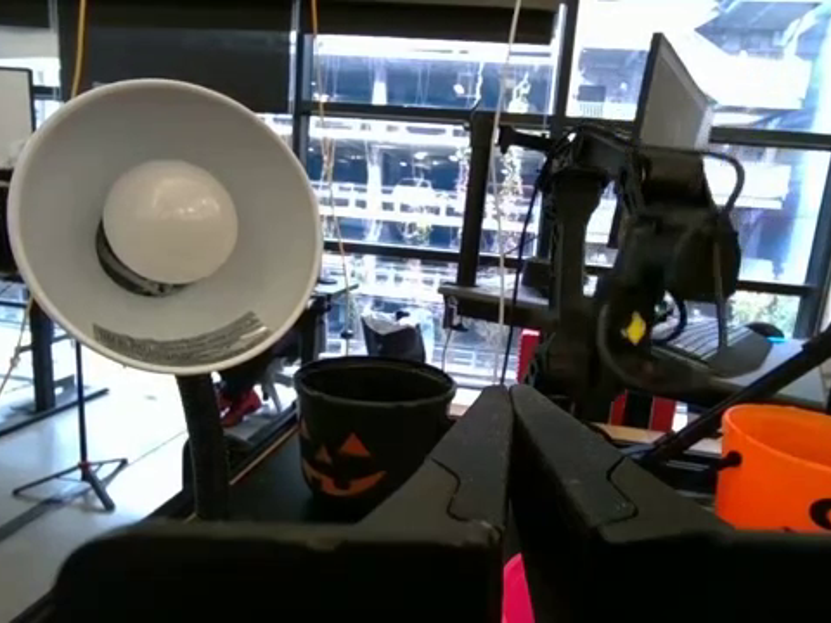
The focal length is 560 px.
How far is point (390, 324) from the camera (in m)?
3.44
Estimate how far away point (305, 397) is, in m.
0.56
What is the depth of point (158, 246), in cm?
25.8
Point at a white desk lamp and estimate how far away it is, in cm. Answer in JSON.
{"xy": [163, 227], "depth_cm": 25.6}
